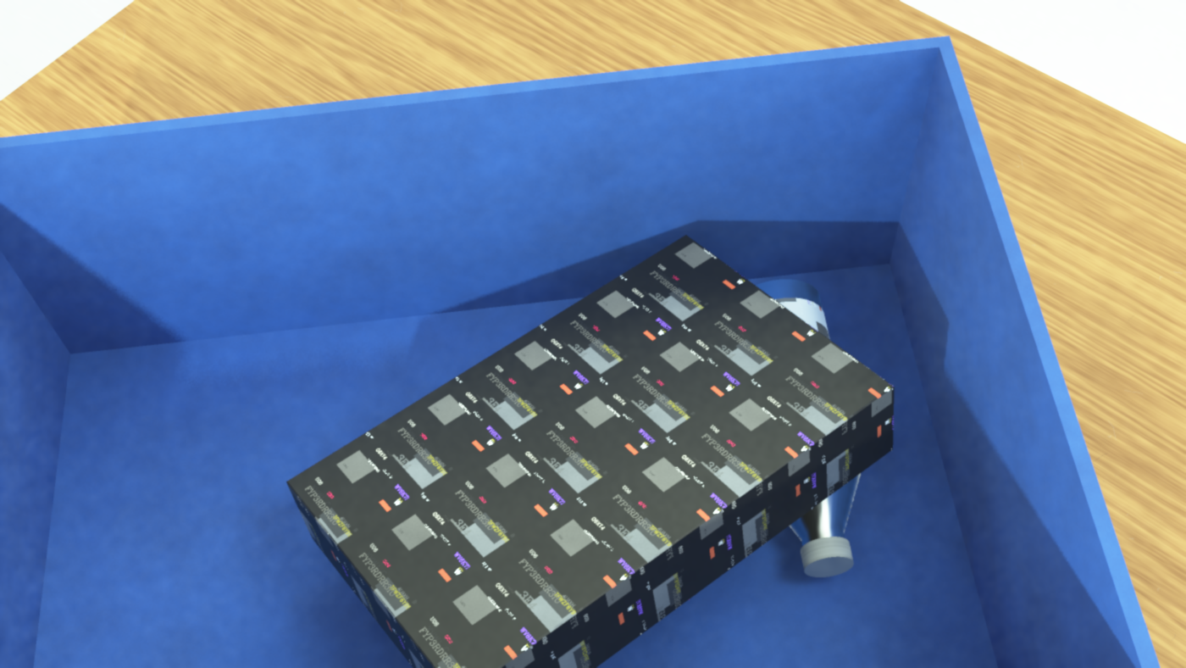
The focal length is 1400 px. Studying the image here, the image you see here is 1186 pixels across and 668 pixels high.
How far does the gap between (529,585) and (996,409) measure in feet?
0.912

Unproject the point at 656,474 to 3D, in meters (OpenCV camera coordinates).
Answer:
(0.036, 0.078, 0.778)

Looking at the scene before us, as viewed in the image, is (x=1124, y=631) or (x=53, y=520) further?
(x=53, y=520)

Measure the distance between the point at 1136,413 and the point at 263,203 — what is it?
58.4 cm

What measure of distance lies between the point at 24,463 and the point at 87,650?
12.5 centimetres

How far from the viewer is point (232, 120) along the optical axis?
0.811 meters

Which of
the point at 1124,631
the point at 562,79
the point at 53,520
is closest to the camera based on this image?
the point at 1124,631

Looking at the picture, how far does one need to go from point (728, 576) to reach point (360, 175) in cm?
33.8

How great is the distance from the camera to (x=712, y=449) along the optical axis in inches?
30.92

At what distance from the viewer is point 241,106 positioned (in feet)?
3.652

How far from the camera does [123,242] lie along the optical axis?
35.06 inches

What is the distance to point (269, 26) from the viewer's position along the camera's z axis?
1160 mm

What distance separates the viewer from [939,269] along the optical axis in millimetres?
869

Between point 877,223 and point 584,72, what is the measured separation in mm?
289

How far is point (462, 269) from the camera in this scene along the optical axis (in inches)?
37.49

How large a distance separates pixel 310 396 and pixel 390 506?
0.651 ft

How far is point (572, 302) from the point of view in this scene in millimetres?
994

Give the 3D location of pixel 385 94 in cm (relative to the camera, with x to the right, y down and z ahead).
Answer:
(-16.5, -19.0, 111.3)

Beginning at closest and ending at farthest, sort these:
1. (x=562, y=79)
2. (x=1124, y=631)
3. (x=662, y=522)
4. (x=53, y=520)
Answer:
(x=1124, y=631), (x=662, y=522), (x=562, y=79), (x=53, y=520)

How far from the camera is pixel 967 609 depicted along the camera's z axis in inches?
33.79

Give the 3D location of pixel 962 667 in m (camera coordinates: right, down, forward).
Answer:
(0.221, 0.200, 0.839)
